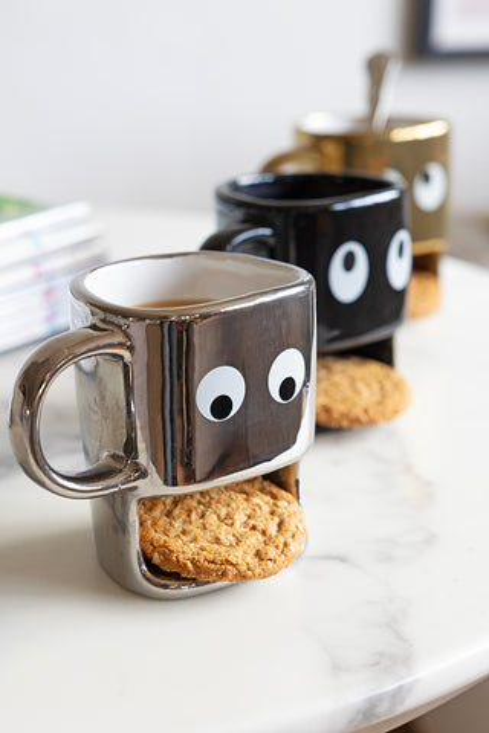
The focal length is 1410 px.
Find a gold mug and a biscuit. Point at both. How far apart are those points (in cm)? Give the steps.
Gold mug: at (385, 159), depth: about 85.5 cm
Biscuit: at (223, 532), depth: about 57.4 cm
Difference across the image: about 21.5 cm
Depth difference = 85.5 - 57.4 = 28.1 cm
Straight-line distance = sqrt(difference across the image^2 + depth difference^2) = sqrt(21.5^2 + 28.1^2) = 35.4 cm
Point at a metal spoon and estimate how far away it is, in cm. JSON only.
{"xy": [381, 87], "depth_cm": 92.0}
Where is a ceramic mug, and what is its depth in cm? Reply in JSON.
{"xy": [176, 390], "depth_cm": 54.4}
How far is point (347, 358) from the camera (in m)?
0.758
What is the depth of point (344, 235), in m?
0.688
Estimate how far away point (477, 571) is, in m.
0.579
